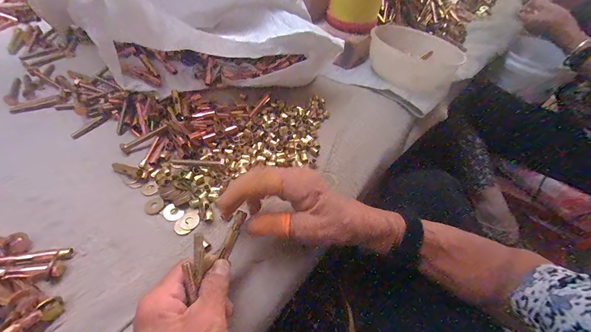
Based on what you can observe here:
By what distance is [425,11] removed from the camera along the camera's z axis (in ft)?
1.84

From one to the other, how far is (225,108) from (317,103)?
0.468ft

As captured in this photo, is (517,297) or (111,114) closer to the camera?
(517,297)

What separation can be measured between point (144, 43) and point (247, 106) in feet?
0.51

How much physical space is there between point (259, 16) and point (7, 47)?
0.44 metres

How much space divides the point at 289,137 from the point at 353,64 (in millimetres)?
208

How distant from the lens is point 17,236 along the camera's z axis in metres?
0.25

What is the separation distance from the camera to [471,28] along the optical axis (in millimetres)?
697

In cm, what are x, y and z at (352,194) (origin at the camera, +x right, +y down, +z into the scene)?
(7.3, 3.7, 33.8)

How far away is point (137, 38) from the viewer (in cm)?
34.8

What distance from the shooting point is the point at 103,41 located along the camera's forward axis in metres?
0.33

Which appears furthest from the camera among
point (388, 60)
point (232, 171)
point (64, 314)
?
point (388, 60)

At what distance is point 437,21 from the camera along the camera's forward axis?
1.901 ft

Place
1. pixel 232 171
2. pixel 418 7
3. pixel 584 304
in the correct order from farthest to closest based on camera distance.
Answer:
pixel 418 7, pixel 232 171, pixel 584 304

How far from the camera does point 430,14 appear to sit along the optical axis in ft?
1.88

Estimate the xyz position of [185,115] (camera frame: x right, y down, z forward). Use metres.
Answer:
(-0.152, -0.070, 0.363)

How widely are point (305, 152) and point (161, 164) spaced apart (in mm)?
183

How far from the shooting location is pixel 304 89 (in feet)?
1.41

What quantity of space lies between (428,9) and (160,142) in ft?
1.96

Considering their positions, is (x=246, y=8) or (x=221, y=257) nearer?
(x=221, y=257)

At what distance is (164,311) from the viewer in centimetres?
17.8

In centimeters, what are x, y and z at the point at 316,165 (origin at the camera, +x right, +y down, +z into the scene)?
(2.8, -0.1, 35.0)

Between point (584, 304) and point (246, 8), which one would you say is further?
point (246, 8)
